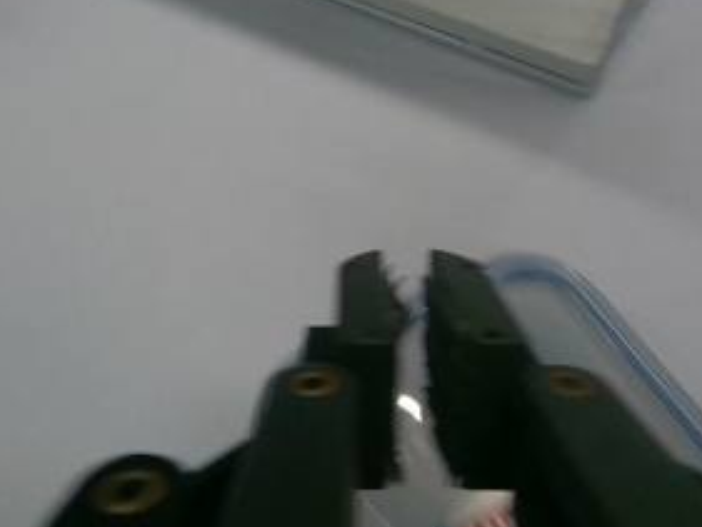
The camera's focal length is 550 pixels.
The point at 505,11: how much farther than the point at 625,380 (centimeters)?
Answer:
8.1 cm
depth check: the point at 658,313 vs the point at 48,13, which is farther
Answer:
the point at 48,13
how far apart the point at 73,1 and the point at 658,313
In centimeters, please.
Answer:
33.2 cm
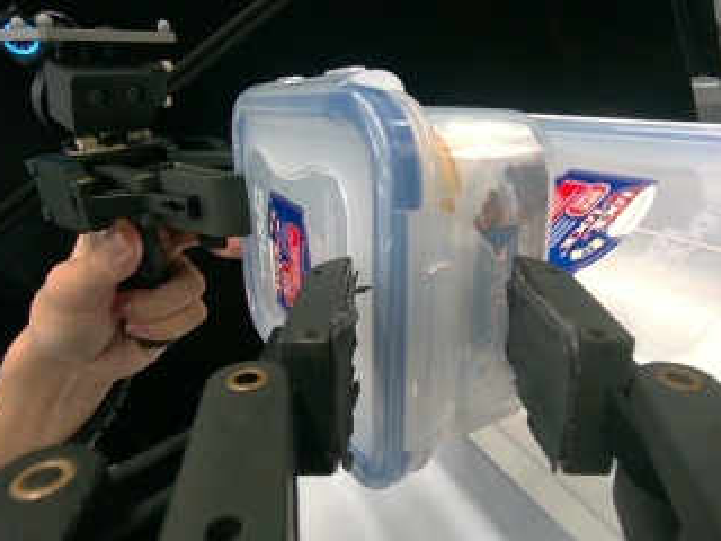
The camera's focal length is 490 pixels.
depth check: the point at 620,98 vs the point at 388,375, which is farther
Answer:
the point at 620,98
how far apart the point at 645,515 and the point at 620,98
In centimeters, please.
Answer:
144.3 cm
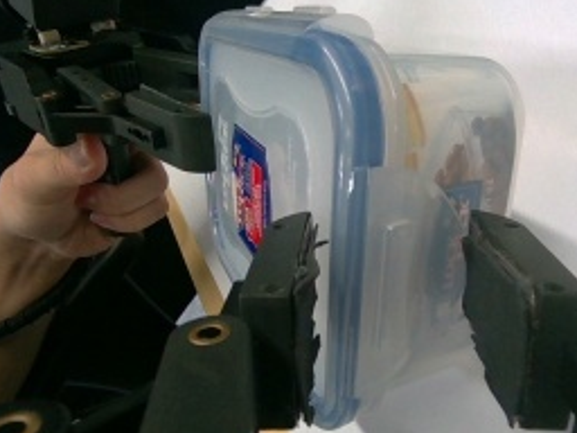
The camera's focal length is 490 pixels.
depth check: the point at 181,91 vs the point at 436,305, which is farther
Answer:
the point at 181,91
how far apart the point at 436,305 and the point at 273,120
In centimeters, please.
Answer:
6.6 cm
